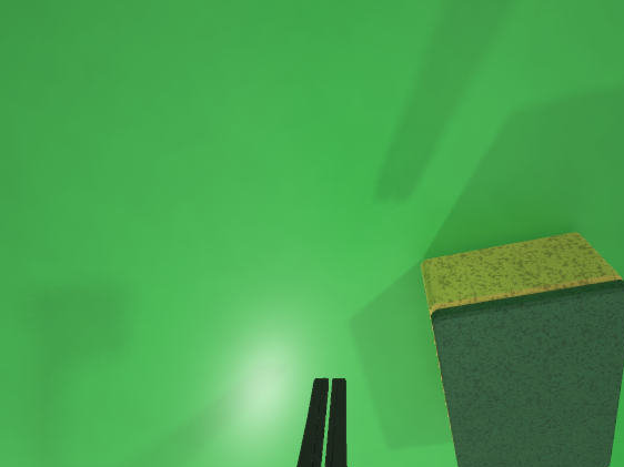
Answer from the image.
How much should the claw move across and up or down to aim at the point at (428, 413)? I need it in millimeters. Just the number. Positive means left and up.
-47, -65
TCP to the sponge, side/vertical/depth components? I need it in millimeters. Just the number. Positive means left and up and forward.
-69, 15, -1
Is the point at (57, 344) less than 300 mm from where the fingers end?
Yes
